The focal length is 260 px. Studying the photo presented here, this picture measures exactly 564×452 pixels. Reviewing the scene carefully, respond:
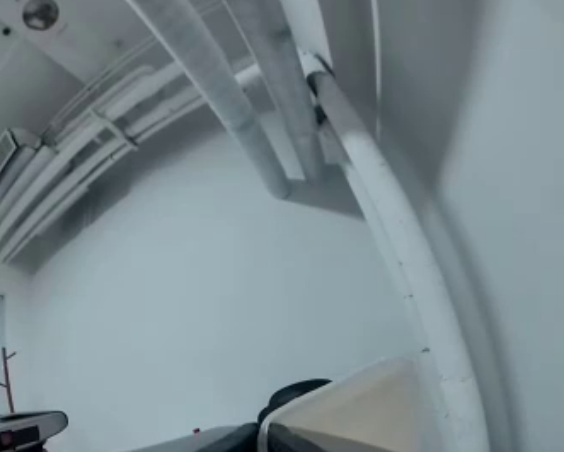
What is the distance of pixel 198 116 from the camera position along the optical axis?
1815 millimetres

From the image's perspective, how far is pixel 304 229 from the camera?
1.23 metres

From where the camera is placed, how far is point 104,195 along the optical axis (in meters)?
1.85

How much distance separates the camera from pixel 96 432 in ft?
3.42

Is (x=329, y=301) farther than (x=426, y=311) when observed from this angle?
Yes

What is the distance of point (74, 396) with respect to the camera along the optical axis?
1.19 metres

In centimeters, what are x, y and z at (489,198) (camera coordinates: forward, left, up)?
(51.0, -46.1, 8.4)

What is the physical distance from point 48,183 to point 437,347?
7.606 ft

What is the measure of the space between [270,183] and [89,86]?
141.8 centimetres

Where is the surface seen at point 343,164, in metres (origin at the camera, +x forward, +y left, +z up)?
(0.951, -0.220, 0.226)

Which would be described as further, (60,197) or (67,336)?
(60,197)

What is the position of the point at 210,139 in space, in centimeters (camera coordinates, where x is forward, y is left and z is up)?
(167.9, 45.5, 57.8)

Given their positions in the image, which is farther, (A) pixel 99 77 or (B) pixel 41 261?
(B) pixel 41 261

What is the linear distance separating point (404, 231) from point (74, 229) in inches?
93.62

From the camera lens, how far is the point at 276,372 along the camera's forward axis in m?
0.98

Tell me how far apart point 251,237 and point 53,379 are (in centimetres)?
187.0

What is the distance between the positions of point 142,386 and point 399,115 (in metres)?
1.71

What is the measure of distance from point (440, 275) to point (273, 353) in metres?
0.77

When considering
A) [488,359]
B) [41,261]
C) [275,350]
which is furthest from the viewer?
[41,261]

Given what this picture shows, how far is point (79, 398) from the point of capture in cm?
117.1

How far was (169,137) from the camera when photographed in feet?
6.02

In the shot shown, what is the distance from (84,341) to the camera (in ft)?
4.37

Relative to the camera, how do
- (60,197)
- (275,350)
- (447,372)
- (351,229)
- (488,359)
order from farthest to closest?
1. (60,197)
2. (351,229)
3. (275,350)
4. (488,359)
5. (447,372)
